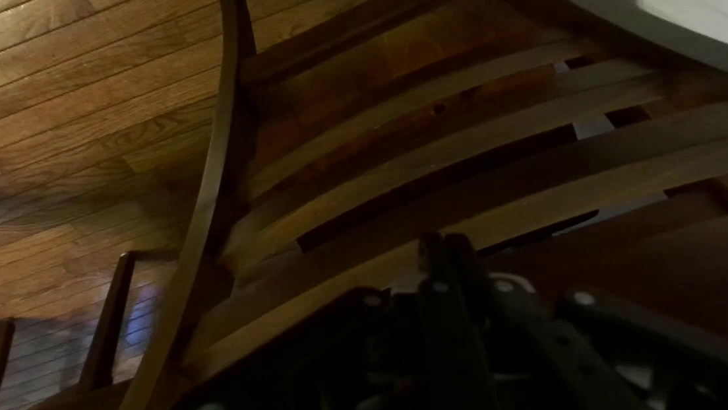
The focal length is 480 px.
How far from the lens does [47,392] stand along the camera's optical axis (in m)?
1.70

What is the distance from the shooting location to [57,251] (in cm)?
128.4

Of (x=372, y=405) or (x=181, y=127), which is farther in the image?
(x=181, y=127)

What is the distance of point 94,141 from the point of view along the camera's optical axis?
1097 mm

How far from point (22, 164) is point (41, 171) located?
4.0 cm

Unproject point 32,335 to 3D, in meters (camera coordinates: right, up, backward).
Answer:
(-1.024, -0.404, -1.482)

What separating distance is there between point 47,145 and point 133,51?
0.32 metres

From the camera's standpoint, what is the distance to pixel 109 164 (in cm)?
114.3

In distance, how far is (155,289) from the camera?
1429 mm

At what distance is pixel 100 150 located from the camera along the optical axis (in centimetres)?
111.4

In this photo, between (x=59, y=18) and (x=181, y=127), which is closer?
(x=59, y=18)

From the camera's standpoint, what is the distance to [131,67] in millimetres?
1006

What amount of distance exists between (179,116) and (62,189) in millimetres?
359

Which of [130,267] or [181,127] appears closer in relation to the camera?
[181,127]

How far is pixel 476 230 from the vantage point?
192 mm

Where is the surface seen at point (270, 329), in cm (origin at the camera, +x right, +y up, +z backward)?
(-3.7, -4.9, -19.2)

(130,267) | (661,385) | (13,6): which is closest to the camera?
(661,385)

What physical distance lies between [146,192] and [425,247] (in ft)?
3.91

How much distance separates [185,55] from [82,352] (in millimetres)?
1129

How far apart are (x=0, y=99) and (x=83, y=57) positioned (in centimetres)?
20.5

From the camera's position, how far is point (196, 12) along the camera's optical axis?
96.0 cm

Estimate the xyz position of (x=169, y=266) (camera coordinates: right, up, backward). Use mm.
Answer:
(-557, -176, -1377)

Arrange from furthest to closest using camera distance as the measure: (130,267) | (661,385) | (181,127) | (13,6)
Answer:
(130,267)
(181,127)
(13,6)
(661,385)
